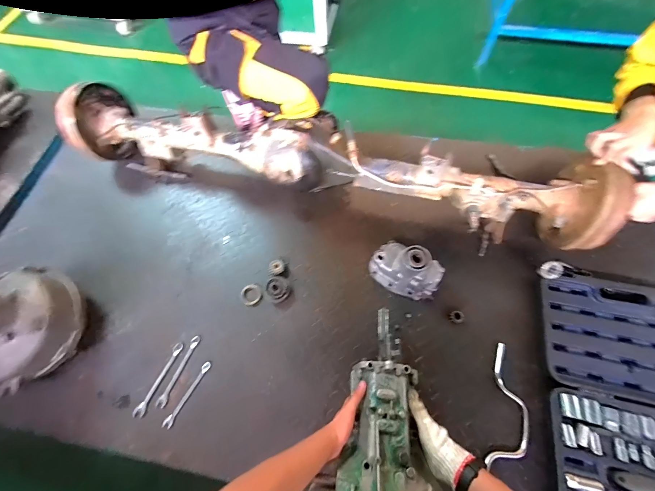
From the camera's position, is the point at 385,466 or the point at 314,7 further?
the point at 314,7

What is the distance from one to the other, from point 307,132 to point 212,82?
12.72 inches

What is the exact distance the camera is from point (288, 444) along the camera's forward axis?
645 millimetres

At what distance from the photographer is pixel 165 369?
2.310 ft

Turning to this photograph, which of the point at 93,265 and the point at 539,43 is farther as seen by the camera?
the point at 539,43

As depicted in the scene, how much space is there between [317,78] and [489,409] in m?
0.906

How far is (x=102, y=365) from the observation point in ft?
2.272

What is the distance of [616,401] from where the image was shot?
618mm

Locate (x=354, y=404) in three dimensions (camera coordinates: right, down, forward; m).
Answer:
(0.052, 0.302, 0.532)

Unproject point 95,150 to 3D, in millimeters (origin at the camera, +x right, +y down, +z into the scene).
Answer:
(-724, -296, 878)

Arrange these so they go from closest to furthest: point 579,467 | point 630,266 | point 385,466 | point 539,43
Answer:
point 385,466 → point 579,467 → point 630,266 → point 539,43

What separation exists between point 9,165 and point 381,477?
1543 mm

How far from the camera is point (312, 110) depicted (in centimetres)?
66.7

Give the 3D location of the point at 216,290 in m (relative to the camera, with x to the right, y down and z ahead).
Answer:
(-0.316, 0.128, 0.800)

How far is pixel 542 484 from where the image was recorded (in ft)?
1.914

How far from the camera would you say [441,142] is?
0.977 meters

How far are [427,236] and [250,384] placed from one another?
25.83 inches

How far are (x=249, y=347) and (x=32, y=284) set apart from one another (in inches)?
20.18

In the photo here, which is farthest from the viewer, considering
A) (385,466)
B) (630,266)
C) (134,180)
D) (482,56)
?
(482,56)

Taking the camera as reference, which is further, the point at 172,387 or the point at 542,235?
the point at 542,235

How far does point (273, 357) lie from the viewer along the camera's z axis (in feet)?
2.399

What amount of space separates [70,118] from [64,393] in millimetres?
737

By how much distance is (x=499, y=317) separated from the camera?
28.38 inches
